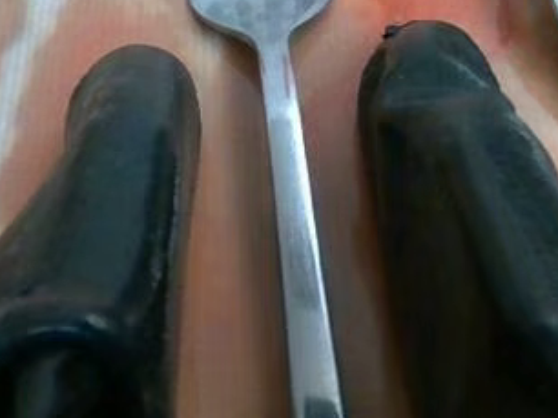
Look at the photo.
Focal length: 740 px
Can you tell how far the fork near x=265, y=17 is from the camera?
11.1cm.

How distant is the point at x=274, y=395 from the fork near x=265, y=17?
5.6cm.

The point at x=274, y=395 — depth?
8.4cm.

In this picture, how far from the camera is the point at x=299, y=26?
11.0cm.

Is it the point at x=6, y=263 or the point at x=208, y=227 that's closer to the camera?
The point at x=6, y=263.

Find the distance between the point at x=124, y=146 and the camera.
8.2cm.

Please verify whether the lens is less than 4cm from the point at x=310, y=196. (Y/N)
N.

